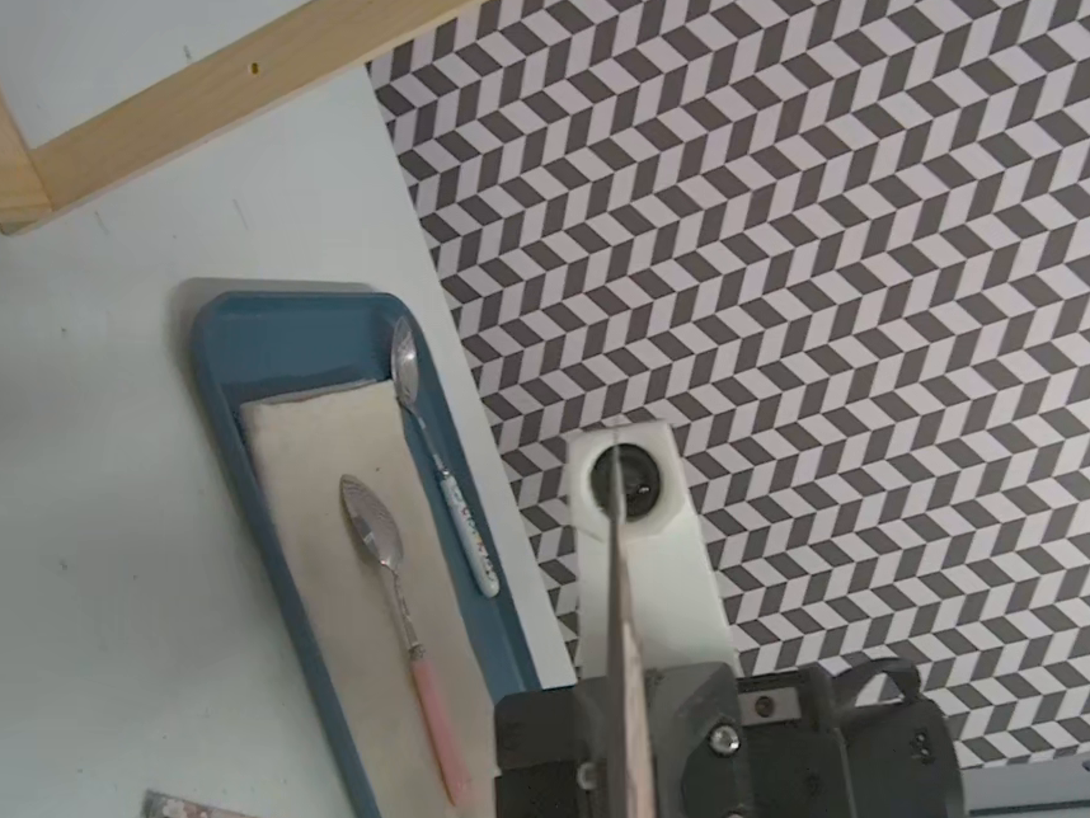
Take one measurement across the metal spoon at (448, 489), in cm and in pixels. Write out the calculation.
True size: about 18.6 cm
Edge pixels: (392, 327), (486, 596)
Size in the image = sqrt((486 - 392)^2 + (596 - 327)^2) = 285 px
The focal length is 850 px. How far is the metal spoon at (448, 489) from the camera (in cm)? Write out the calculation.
Depth = focal length * true size / size in the image = 850 * 18.6 / 285 = 55.5 cm
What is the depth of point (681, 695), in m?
0.234
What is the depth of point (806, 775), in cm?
24.4
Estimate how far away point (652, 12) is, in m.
0.634
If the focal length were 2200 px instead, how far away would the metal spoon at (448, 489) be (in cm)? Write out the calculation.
Depth = focal length * true size / size in the image = 2200 * 18.6 / 285 = 143.6 cm
